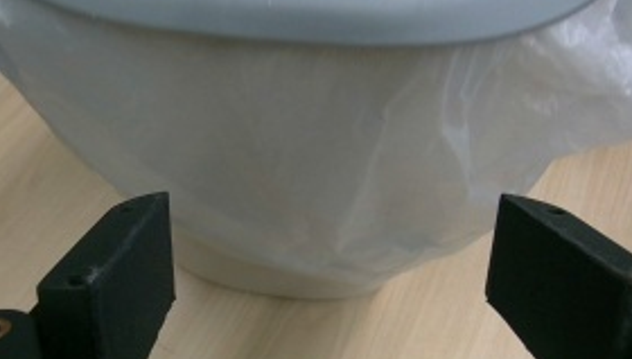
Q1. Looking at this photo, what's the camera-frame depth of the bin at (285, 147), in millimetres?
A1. It's about 149 mm away.

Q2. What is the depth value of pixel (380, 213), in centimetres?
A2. Roughly 18.1 cm from the viewpoint.

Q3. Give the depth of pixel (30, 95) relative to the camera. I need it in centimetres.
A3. It's roughly 15.1 cm from the lens.

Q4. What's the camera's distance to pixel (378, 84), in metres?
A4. It's roughly 0.130 m from the lens.

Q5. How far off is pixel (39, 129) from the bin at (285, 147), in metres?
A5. Approximately 0.333 m.

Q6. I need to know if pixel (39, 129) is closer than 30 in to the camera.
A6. Yes.

